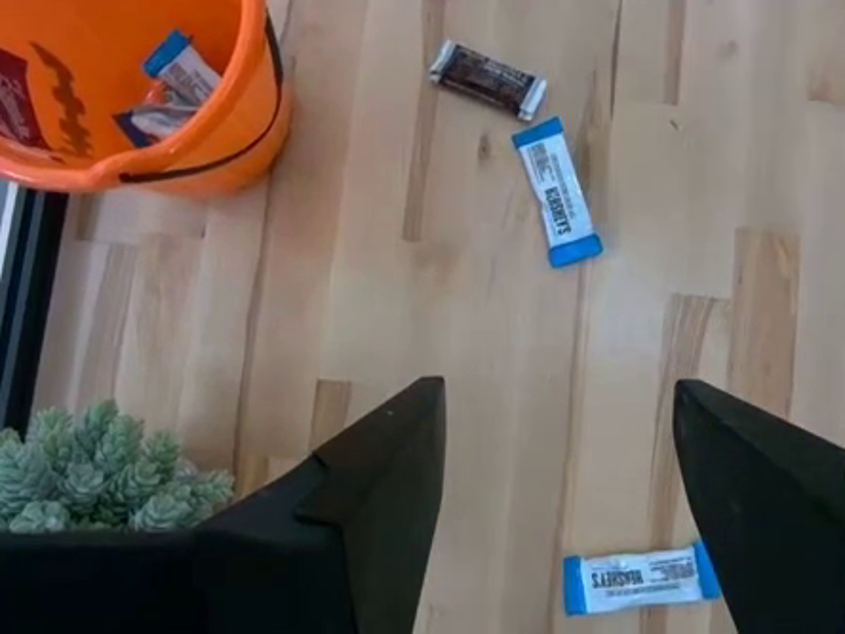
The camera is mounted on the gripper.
Prompt: Does nudging the brown Payday bar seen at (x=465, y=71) toward the left edge of the picture mean closing in on the plant sideways?
1. no 2. yes
Response: 2

Prompt: The plant lands on which side, left or right, if the image is flipped side-to-side?
1. right 2. left
Response: 1

